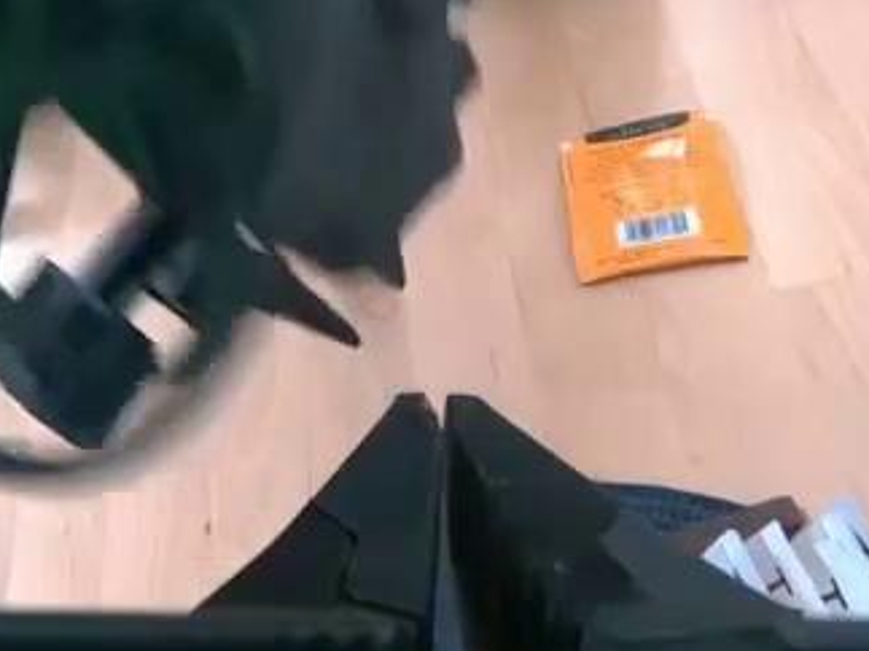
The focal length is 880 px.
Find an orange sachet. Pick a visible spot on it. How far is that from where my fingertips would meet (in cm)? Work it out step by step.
Where the fingertips would meet: pixel (442, 456), depth ≈ 10.9 cm
Orange sachet: pixel (649, 192), depth ≈ 36.4 cm
Forward = object depth - fingertip depth = 36.4 - 10.9 = 25.5 cm
Right of the fingertips ≈ 11.1 cm
Down from the fingertips ≈ -6.7 cm
Distance = √(forward² + right² + down²) = √(25.5² + 11.1² + (-6.7)²) = 28.6 cm
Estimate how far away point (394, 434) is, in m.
0.097
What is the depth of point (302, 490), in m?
0.350
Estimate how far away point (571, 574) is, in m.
0.065
